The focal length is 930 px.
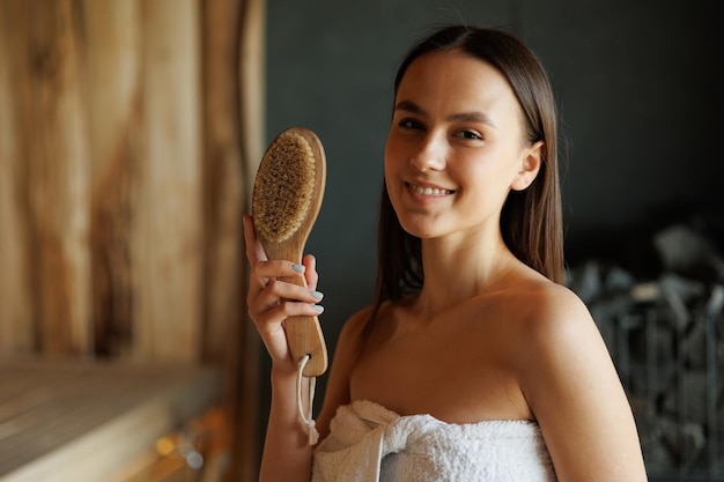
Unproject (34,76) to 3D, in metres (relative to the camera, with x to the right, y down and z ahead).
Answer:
(-0.94, -0.47, 2.67)

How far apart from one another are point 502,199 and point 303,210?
9.3 inches

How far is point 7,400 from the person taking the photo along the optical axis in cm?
226

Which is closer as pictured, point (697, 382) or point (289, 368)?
point (289, 368)

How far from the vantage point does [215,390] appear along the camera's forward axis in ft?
8.87

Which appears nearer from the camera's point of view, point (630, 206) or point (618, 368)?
point (618, 368)

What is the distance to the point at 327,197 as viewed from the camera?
8.75ft

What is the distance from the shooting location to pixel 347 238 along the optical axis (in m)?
2.67

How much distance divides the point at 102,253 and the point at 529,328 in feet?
6.51

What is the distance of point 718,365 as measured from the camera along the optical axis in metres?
2.12

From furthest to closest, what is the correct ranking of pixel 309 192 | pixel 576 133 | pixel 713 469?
pixel 576 133
pixel 713 469
pixel 309 192

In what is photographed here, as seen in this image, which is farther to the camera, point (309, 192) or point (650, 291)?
point (650, 291)

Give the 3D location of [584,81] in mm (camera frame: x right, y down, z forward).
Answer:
(613, -440, 2562)

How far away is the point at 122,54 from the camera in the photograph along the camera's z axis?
2656mm

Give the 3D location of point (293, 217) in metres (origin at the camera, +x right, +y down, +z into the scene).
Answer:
(-0.08, -0.03, 1.06)

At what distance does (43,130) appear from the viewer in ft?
8.78

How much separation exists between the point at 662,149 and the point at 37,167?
1774 mm

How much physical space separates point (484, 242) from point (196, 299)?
1750mm

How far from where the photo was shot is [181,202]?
8.84 ft

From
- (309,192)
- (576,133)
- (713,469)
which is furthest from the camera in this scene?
(576,133)

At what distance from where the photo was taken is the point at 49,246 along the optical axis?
107 inches

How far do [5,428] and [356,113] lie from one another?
1249 mm

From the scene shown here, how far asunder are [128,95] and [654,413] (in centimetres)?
165
